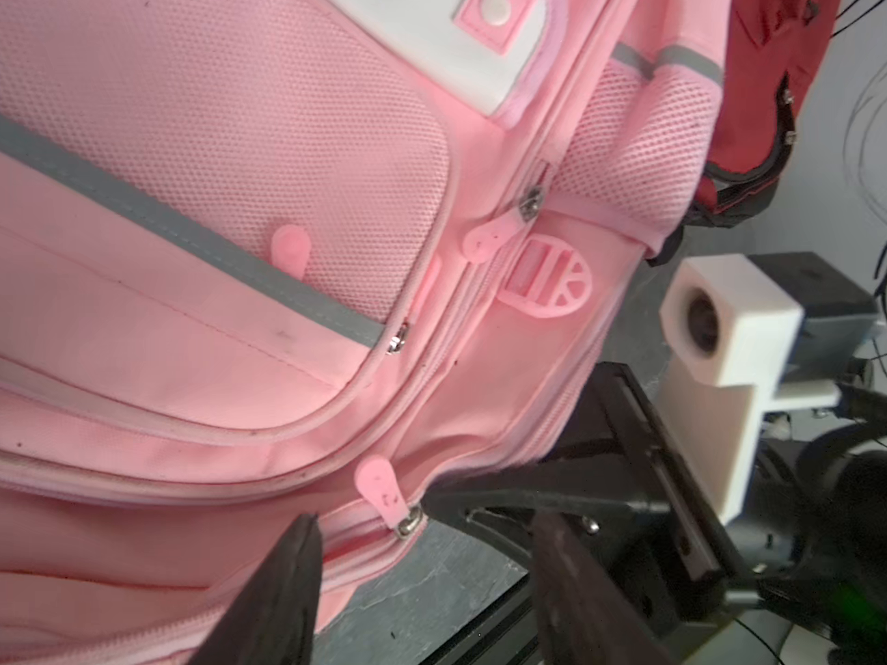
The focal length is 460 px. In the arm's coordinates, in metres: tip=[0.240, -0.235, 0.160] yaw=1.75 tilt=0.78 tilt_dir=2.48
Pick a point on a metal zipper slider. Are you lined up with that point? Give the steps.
Metal zipper slider: pixel (485, 240)
Going straight down, the gripper lands at: (288, 432)
Error right in the picture ≈ 0.066 m
Error up in the picture ≈ 0.063 m
Picture right, in the arm's axes = (cos(yaw), sin(yaw)) = (cos(1.75), sin(1.75)) = (-0.178, 0.984)
Picture up, in the arm's axes = (-sin(yaw), cos(yaw)) = (-0.984, -0.178)
Move = error right × picture right + error up × picture up = 0.066 × (-0.178, 0.984) + 0.063 × (-0.984, -0.178) = (-0.074, 0.054) m
Target = tip + move = (0.240, -0.235) + (-0.074, 0.054) = (0.166, -0.181) m
Distance to move = √((-0.074)² + 0.054²) = 0.092 m
Lined up (within 0.02 m)? 0.092 ≥ 0.02, so no
